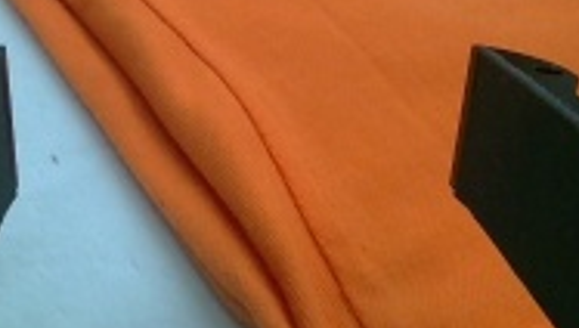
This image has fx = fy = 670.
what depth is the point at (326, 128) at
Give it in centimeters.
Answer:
19.1 centimeters
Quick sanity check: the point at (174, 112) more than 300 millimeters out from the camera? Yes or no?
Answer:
no
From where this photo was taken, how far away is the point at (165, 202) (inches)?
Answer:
6.4 inches
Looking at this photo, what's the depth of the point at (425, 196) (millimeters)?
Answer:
185 millimeters
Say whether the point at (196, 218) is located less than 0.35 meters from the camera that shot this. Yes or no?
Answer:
yes
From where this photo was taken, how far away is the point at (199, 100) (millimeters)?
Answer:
171 millimeters
